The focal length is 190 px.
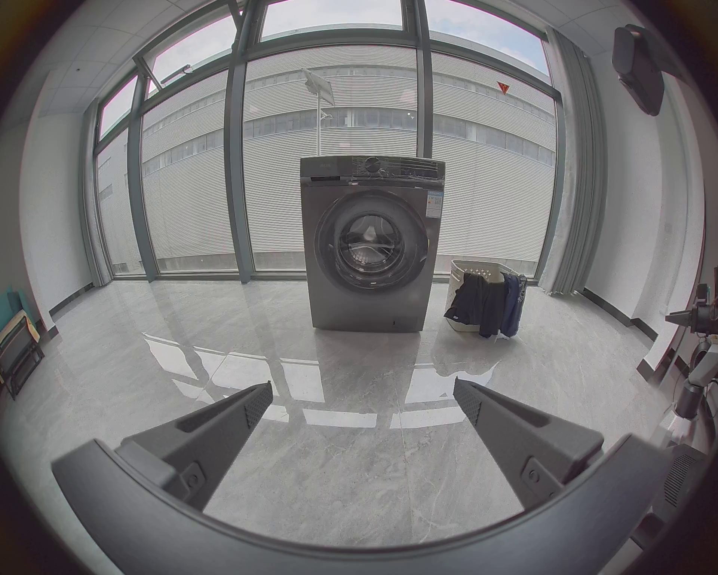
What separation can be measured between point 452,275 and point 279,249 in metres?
1.385

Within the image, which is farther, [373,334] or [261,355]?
[373,334]

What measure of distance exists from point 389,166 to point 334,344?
2.726ft

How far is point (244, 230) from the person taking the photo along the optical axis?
4.904 ft

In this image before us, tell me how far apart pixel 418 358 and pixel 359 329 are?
0.332 meters

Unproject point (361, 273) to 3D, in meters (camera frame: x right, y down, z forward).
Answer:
(0.012, -0.062, 0.883)

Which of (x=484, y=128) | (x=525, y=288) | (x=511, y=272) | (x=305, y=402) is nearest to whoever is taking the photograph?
(x=305, y=402)

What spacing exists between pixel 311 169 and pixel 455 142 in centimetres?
128.5

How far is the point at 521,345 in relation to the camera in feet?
2.839

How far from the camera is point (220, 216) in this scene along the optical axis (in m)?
1.479

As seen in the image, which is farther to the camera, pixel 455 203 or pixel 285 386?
pixel 455 203

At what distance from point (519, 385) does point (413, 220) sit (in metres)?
0.863

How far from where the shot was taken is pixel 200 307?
1209 mm

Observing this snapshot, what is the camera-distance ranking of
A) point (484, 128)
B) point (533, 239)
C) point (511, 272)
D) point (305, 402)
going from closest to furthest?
point (305, 402)
point (511, 272)
point (484, 128)
point (533, 239)

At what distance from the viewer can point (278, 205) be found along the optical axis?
1467mm

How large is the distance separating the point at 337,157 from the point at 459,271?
78.7 centimetres

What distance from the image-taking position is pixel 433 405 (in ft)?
2.041

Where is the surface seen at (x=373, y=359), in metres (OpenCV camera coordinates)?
(0.070, 0.327, 0.852)

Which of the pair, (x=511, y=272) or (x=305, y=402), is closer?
(x=305, y=402)

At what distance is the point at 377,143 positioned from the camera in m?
1.250

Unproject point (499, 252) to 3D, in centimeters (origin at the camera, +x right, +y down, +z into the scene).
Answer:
(134.8, -33.4, 159.7)

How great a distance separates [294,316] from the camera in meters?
1.160

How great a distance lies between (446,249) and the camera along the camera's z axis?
1612 mm
